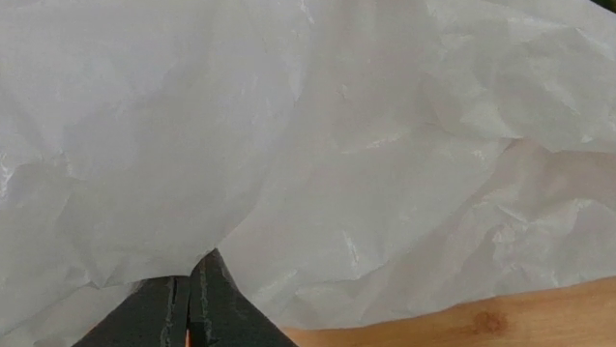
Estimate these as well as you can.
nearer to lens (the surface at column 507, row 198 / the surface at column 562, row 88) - the surface at column 562, row 88
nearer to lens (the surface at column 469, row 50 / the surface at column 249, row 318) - the surface at column 249, row 318
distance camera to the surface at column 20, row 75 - 10.6 cm
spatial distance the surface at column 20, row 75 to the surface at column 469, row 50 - 9.6 cm
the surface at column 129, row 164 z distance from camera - 11.0 cm
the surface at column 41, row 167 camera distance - 10.3 cm
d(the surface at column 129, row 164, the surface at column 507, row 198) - 10.9 cm
